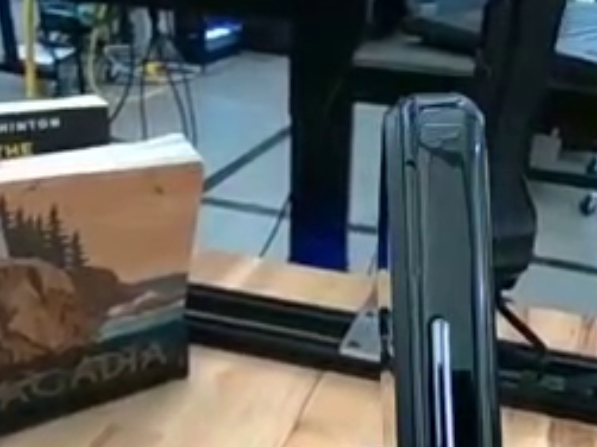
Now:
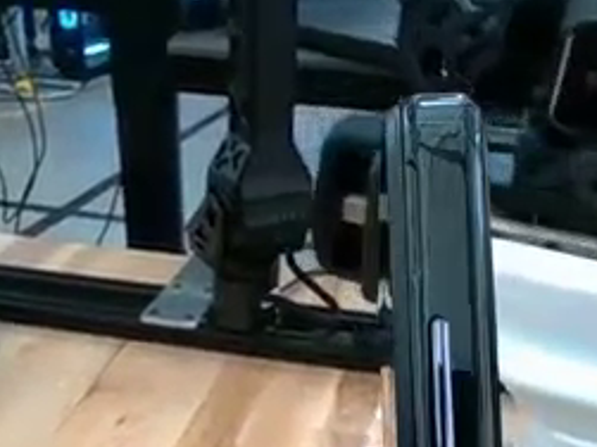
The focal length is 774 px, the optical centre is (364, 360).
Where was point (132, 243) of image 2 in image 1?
[295, 257]
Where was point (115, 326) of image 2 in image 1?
[312, 357]
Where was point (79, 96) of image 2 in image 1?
[198, 80]
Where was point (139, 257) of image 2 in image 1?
[311, 276]
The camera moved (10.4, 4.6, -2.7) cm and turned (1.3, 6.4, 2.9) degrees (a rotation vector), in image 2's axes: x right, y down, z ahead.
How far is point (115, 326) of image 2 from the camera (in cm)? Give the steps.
Match in image 1: (312, 357)
Lens distortion: small
With the camera's turn undone = (312, 357) rotated by (-1.3, -6.4, -2.9) degrees = (225, 380)
Disparity in x = 225 - 115 = 110 px
Pixels from centre = 225 - 364 = -139 px
Depth = (focal length * move right - pixels from centre * move ahead) / disparity = (774 * 10.4 - (-139) * (-2.7)) / 110 = (8049.6 - 375.3) / 110 = 7674.3 / 110 = 69.8 cm
